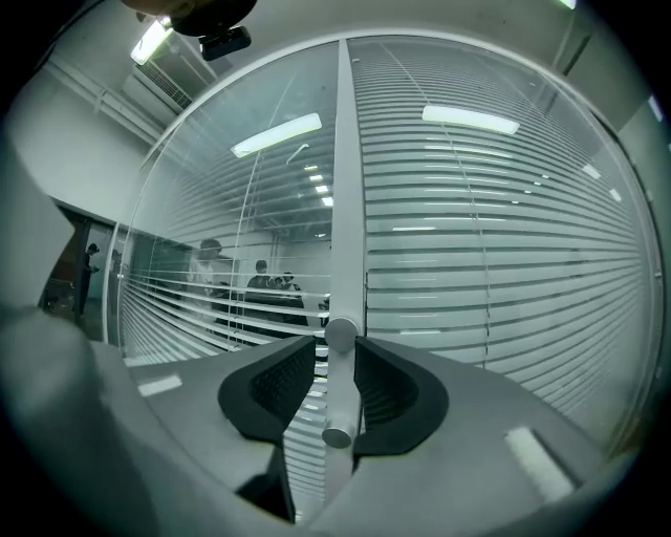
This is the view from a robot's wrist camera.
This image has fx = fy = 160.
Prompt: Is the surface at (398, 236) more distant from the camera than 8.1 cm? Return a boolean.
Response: true

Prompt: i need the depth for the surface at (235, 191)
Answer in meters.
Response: 0.26 m

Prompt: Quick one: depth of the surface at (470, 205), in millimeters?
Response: 148 mm

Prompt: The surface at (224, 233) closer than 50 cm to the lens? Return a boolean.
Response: true

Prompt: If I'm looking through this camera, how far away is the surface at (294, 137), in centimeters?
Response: 24 cm

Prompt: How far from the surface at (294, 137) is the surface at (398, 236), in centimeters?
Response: 26 cm

